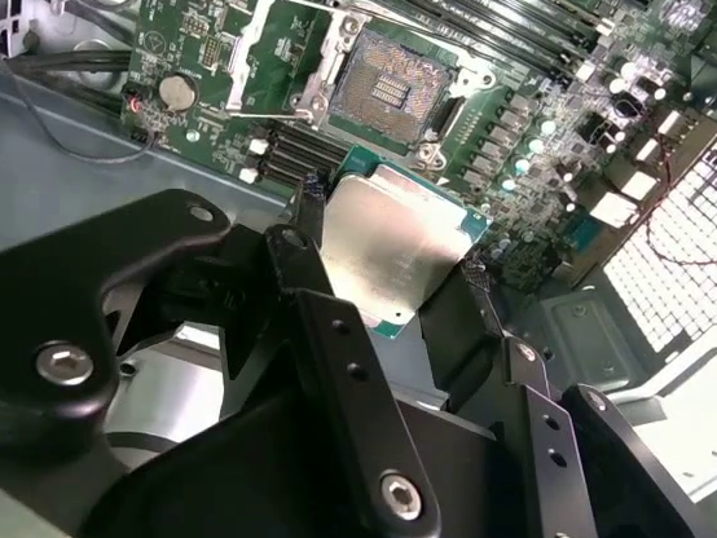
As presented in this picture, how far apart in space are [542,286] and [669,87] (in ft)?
0.48

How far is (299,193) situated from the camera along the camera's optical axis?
0.14 metres

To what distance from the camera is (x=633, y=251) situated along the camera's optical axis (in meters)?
0.30

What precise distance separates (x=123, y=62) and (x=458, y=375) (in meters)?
0.28

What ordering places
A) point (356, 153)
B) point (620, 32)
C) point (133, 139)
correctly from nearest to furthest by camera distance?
point (356, 153), point (620, 32), point (133, 139)

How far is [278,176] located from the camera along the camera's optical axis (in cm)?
32.5

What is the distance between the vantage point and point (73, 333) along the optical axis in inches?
2.57

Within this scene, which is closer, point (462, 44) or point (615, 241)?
point (462, 44)

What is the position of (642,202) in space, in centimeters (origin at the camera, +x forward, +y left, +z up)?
(30.5, -16.8, 3.9)

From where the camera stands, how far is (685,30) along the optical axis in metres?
0.28

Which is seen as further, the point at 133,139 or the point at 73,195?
the point at 133,139

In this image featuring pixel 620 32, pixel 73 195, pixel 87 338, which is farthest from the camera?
pixel 620 32

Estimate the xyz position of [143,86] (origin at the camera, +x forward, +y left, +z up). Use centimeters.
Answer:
(29.7, 12.6, 10.7)

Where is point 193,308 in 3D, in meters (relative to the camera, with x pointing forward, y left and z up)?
(0.105, 0.034, -0.008)

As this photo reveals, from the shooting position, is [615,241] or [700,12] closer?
[700,12]

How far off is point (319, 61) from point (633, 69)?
0.17 meters

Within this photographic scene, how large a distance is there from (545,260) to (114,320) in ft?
1.06

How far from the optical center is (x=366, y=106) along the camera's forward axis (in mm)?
301

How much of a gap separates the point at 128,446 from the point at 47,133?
21.9cm

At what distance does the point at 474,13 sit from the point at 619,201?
5.38 inches

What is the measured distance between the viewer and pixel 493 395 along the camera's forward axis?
0.11m

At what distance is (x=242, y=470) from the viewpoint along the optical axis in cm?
6.4

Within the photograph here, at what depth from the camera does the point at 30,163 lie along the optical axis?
0.26 m
